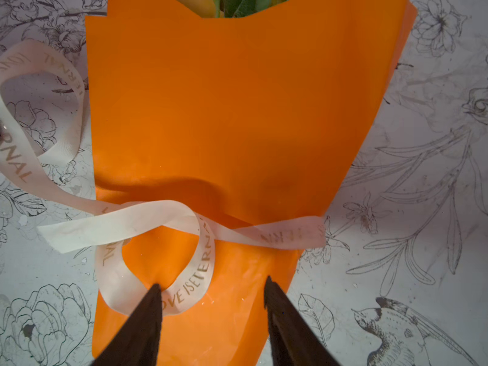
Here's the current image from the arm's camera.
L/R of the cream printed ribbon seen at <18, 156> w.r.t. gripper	left
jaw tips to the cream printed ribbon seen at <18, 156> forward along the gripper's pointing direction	8cm
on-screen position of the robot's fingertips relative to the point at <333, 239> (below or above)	below
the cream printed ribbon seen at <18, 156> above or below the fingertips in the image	above
